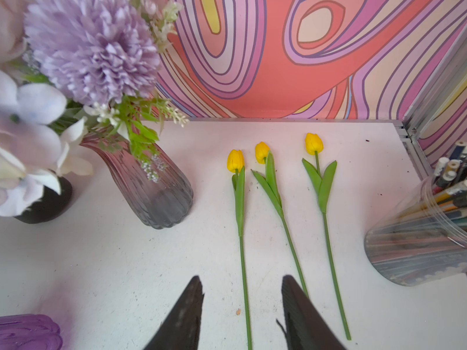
the purple vase at column 23, row 332 side-to-side offset from the fingertips (meters; use signs: + is right) = -0.269
the purple vase at column 23, row 332 forward distance from tips along the tool axis (meters) = 0.070
the yellow tulip at column 235, row 159 offset left or right of the gripper (meters; count right as positive) = -0.014
claw tip to the grey vase at column 160, row 201 distance (meters) = 0.248
Up/down to aim the jaws at the purple vase at column 23, row 332 (camera frame) = down
